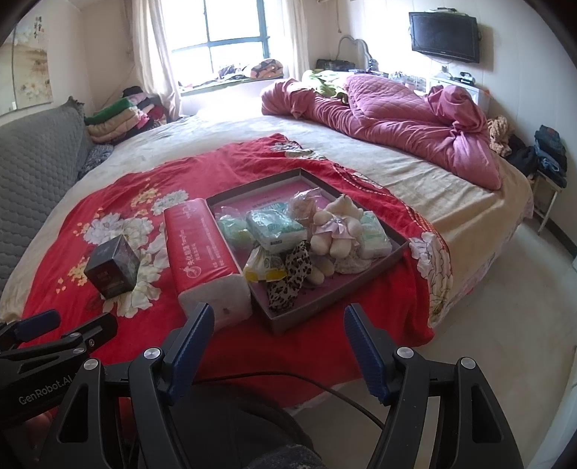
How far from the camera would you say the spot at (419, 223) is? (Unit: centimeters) It's 37.1 centimeters away.
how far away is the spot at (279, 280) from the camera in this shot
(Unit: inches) The camera is 10.8 inches from the spot at (279, 280).
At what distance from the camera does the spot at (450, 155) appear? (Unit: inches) Looks like 22.1 inches.
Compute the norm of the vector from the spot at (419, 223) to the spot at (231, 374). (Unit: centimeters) It's about 38.3 centimeters.
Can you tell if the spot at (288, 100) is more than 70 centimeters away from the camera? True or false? True
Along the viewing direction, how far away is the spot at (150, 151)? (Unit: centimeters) Looks like 96.0 centimeters.
